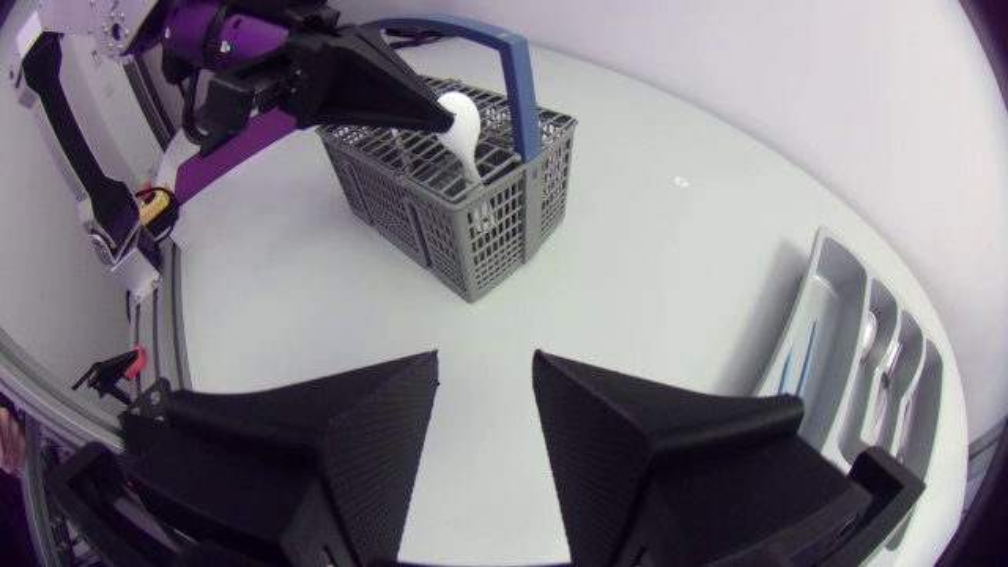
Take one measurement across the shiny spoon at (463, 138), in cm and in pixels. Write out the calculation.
Real size ≈ 2.3 cm
Endpoints: (438, 138), (478, 138)
Size in pixels = 478 - 438 = 40 px
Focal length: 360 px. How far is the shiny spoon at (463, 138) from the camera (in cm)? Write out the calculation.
Depth = focal length * real size / size in pixels = 360 * 2.3 / 40 = 20.7 cm
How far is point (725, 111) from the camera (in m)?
0.518
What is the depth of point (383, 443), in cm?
6.6
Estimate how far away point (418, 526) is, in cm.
19.9
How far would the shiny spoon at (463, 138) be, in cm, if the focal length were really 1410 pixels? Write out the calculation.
Depth = focal length * real size / size in pixels = 1410 * 2.3 / 40 = 81.1 cm
